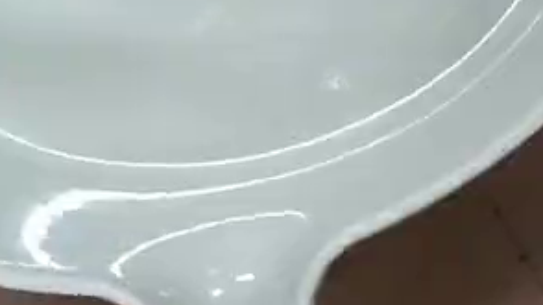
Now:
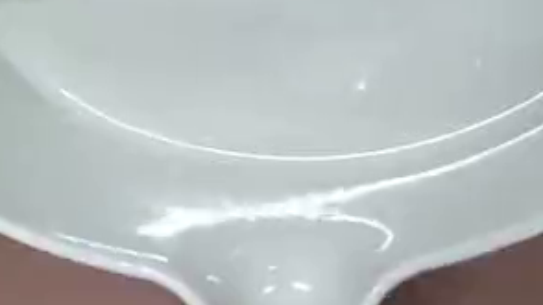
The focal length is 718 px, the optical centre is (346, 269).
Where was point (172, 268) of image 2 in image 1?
moved
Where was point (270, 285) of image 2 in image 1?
moved
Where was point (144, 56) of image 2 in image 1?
out of view
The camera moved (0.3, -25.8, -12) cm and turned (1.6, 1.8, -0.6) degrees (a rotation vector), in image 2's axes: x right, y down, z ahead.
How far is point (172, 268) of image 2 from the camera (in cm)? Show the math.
In image 1: it moved, so can't triangulate
Depth ≈ 15.0 cm
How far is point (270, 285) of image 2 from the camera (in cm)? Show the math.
In image 1: it moved, so can't triangulate
Depth ≈ 15.0 cm
